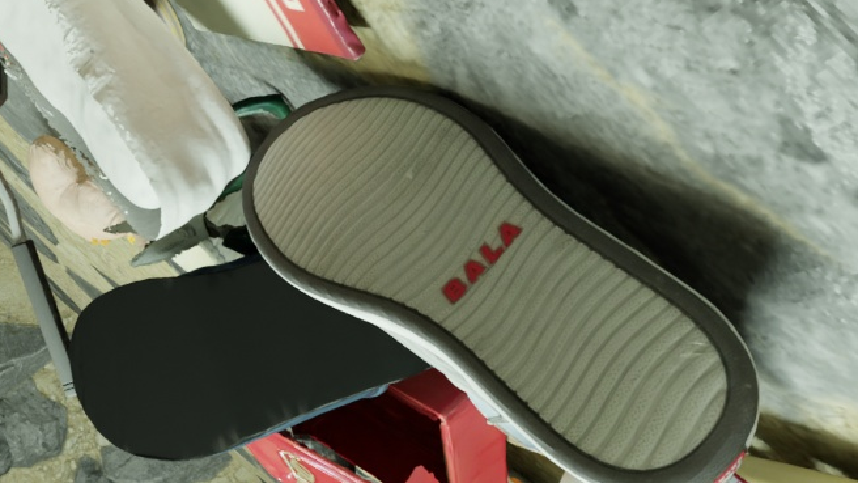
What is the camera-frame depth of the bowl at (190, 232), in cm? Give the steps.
Opposite edges: (131, 263), (250, 244)
Real span parallel to the image plane ≈ 8.0 cm
Span in pixels = √((250 - 131)² + (263 - 244)²) = 121 px
Focal length ≈ 1200 px
Distance = focal length × real span / span in pixels = 1200 × 8.0 / 121 = 79.3 cm
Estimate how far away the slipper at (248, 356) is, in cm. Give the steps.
Opposite edges: (94, 428), (384, 331)
Real span parallel to the image plane ≈ 17.4 cm
Span in pixels = √((384 - 94)² + (428 - 331)²) = 306 px
Distance = focal length × real span / span in pixels = 1200 × 17.4 / 306 = 68.2 cm
